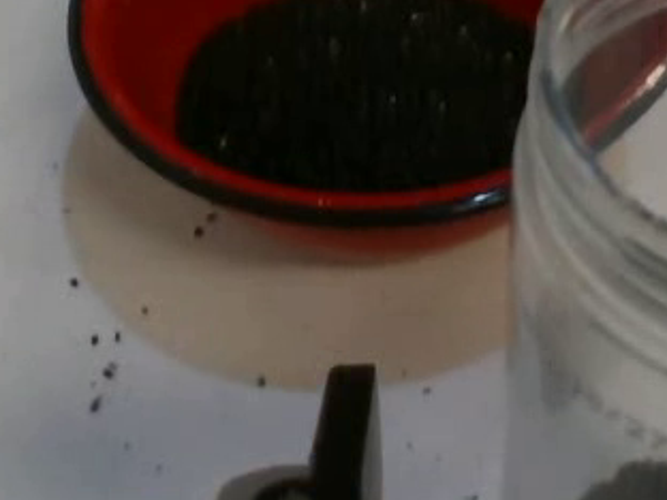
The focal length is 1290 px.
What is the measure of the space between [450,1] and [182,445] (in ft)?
0.51

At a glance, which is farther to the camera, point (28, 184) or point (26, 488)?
point (28, 184)

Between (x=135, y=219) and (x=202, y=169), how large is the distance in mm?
75

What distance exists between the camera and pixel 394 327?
0.34m

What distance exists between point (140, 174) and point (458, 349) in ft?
0.36

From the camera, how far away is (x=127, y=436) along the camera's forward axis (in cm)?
32.4

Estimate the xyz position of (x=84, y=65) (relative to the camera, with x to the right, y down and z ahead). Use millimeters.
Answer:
(-60, -45, 318)

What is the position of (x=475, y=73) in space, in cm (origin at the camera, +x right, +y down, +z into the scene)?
(4.0, -5.0, 36.4)

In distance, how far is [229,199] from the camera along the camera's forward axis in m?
0.29

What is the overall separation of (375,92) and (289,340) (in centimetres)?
7.5

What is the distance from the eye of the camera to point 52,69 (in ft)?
1.33

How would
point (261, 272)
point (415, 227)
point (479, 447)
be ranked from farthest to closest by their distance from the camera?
point (261, 272) → point (479, 447) → point (415, 227)

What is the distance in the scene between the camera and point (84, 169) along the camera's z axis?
14.91 inches

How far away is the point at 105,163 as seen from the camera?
0.38 m

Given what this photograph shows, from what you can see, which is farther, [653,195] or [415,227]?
[653,195]

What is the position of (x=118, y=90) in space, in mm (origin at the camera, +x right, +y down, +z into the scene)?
(-52, -39, 315)

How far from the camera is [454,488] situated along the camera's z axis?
30.7 centimetres

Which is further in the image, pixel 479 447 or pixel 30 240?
pixel 30 240

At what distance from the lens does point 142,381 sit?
1.094 ft

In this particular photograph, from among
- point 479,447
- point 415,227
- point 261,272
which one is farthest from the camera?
point 261,272

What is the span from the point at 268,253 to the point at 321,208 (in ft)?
0.23

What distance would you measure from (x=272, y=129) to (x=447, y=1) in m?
0.07

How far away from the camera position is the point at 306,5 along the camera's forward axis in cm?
38.5
